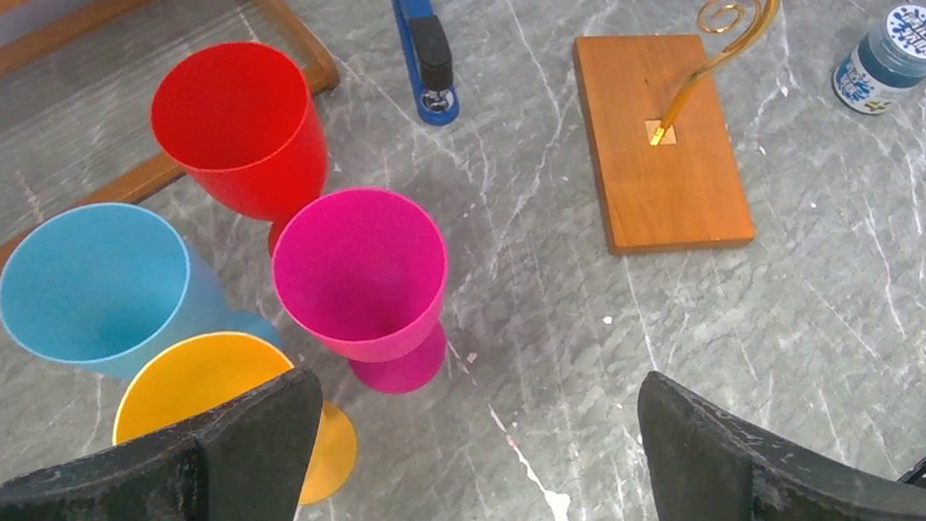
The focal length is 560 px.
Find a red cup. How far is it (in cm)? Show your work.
Pixel: (237, 128)
Endpoints: (196, 180), (302, 74)
Apparent span = √((302 - 196)² + (180 - 74)²) = 150 px
True span ≈ 8.4 cm
Depth = focal length · true span / apparent span = 560 · 8.4 / 150 = 31.4 cm
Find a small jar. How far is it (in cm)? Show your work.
Pixel: (906, 45)
Endpoints: (866, 35), (916, 84)
Apparent span = √((916 - 866)² + (84 - 35)²) = 70 px
True span ≈ 6.1 cm
Depth = focal length · true span / apparent span = 560 · 6.1 / 70 = 48.8 cm
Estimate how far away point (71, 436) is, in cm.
39.2
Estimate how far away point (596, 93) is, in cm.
48.9
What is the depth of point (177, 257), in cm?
31.0
